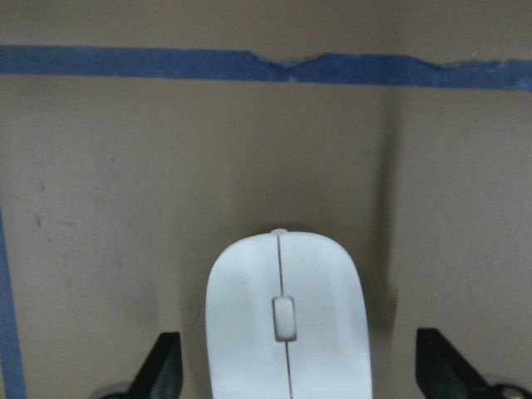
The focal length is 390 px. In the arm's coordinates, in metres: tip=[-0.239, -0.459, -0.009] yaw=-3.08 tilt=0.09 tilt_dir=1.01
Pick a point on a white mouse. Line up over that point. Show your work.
White mouse: at (285, 312)
Going straight down, the gripper lands at: (296, 338)
Error right in the picture ≈ -0.005 m
Error up in the picture ≈ 0.023 m
Picture right, in the arm's axes = (cos(yaw), sin(yaw)) = (cos(-3.08), sin(-3.08)) = (-0.998, -0.062)
Picture up, in the arm's axes = (-sin(yaw), cos(yaw)) = (0.062, -0.998)
Move = error right * picture right + error up * picture up = -0.005 * (-0.998, -0.062) + 0.023 * (0.062, -0.998) = (0.006, -0.023) m
New position = tip + move = (-0.239, -0.459) + (0.006, -0.023) = (-0.233, -0.482) m
Length of the move = sqrt(0.006^2 + (-0.023)^2) = 0.024 m
Already lined up (within 0.02 m)? 0.024 >= 0.02, so no
